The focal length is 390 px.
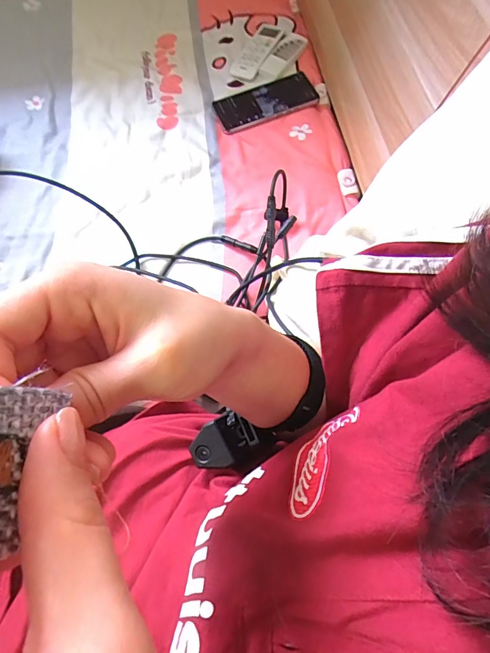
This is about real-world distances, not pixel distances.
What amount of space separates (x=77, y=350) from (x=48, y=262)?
0.441 metres

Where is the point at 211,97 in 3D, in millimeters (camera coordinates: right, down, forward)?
(-57, -387, 657)

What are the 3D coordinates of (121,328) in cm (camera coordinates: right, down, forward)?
(-4.5, 0.1, 14.1)

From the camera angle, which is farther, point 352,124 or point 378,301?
point 352,124

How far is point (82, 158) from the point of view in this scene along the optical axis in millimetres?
625

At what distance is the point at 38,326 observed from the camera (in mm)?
127

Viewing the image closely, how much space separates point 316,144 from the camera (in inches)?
23.43

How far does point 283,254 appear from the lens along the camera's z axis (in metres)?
0.516

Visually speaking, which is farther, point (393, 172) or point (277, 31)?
point (277, 31)

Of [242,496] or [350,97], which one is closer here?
[242,496]

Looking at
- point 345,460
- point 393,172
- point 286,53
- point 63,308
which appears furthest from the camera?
point 286,53

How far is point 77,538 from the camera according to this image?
8.0cm

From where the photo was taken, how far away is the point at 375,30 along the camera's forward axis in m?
0.501

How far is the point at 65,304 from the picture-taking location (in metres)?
0.131

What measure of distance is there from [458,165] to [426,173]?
3.1cm

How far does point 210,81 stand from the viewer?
681mm

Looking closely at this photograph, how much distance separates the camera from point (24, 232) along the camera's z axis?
1.801 feet

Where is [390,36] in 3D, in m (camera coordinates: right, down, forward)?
(0.177, -0.354, 0.476)

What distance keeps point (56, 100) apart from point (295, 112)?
412mm

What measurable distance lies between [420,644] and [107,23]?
95.7 centimetres

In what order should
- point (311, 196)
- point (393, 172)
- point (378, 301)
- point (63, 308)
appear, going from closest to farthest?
1. point (63, 308)
2. point (378, 301)
3. point (393, 172)
4. point (311, 196)

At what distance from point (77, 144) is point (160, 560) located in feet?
2.077

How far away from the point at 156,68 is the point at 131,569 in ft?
2.516
